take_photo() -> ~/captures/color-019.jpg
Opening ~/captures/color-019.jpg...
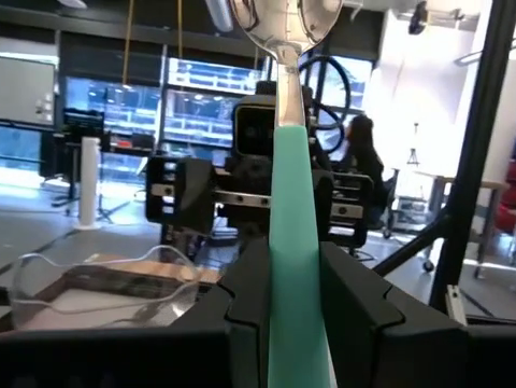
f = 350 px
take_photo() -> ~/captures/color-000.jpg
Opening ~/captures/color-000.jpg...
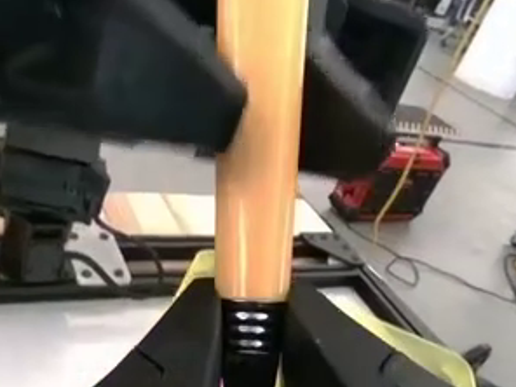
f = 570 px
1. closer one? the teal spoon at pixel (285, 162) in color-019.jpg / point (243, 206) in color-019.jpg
The teal spoon at pixel (285, 162) in color-019.jpg.
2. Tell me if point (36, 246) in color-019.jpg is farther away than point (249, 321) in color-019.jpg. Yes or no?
Yes.
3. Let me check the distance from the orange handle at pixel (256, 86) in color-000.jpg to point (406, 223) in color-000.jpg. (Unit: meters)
Around 2.85 meters.
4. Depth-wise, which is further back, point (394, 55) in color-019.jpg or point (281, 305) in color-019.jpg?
Point (394, 55) in color-019.jpg.
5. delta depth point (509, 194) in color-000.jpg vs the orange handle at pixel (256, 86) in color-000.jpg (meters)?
Around 3.60 meters.
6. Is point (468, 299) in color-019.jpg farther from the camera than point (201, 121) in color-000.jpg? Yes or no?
Yes.
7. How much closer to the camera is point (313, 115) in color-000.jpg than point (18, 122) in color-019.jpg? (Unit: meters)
4.04 meters.
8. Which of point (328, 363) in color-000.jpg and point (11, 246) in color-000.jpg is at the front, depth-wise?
Point (328, 363) in color-000.jpg.
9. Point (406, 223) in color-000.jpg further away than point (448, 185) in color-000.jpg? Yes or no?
No.
